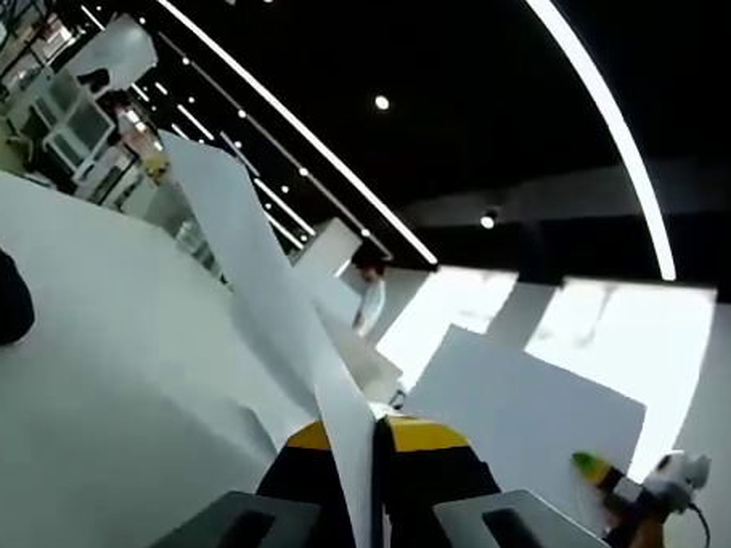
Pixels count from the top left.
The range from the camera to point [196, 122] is 552.2 centimeters.
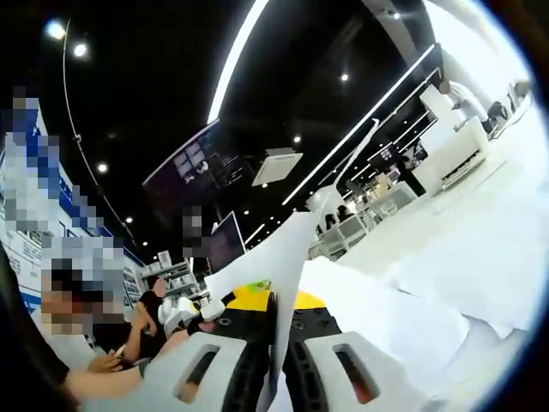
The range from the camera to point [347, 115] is 338.2 centimeters.
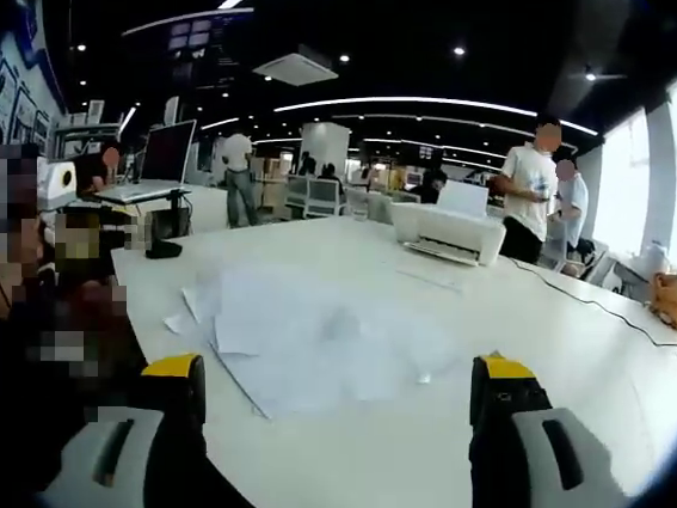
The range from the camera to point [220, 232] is 76.1 centimeters.
